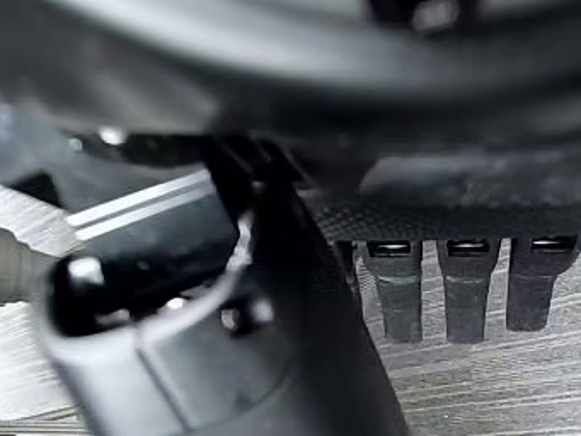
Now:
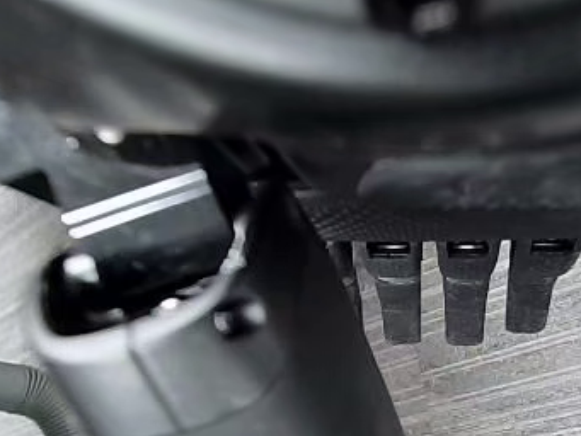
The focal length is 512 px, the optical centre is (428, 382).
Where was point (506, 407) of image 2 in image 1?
[554, 359]
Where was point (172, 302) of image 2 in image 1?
on the gripper
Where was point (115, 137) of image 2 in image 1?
on the gripper
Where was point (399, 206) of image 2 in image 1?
on the gripper
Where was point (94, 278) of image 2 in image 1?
on the gripper
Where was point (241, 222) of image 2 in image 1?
on the gripper
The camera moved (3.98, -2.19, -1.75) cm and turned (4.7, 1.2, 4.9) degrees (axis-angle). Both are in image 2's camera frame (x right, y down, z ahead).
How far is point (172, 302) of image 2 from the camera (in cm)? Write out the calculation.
In image 1: it moves with the camera, so can't triangulate
Depth by eye ≈ 4.3 cm
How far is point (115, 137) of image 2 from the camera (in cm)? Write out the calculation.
In image 1: it moves with the camera, so can't triangulate
Depth by eye ≈ 4.8 cm
